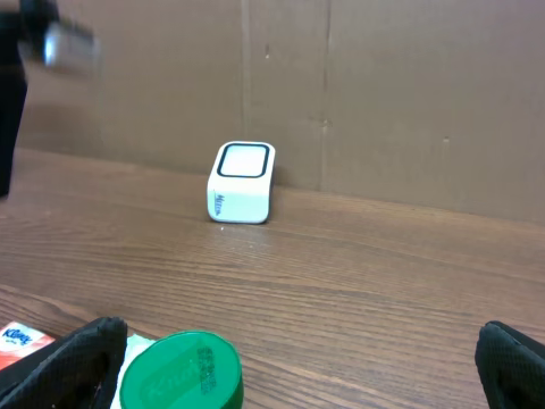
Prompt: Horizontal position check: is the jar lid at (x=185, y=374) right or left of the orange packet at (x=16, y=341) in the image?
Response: right

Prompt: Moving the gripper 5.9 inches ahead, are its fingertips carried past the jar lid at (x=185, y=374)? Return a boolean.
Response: true

